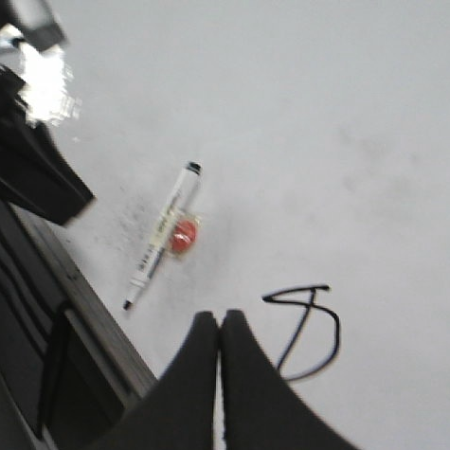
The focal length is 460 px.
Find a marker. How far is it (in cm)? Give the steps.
Pixel: (186, 185)
Endpoints: (124, 308), (196, 164)
Apparent span = √((196 − 124)² + (308 − 164)²) = 161 px
Physical span ≈ 13.6 cm
Depth = focal length × physical span ÷ apparent span = 460 × 13.6 ÷ 161 = 38.9 cm
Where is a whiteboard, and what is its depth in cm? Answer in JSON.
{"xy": [352, 132], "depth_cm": 37.7}
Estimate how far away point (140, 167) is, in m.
0.46
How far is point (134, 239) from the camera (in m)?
0.43
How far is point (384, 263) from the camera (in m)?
0.33
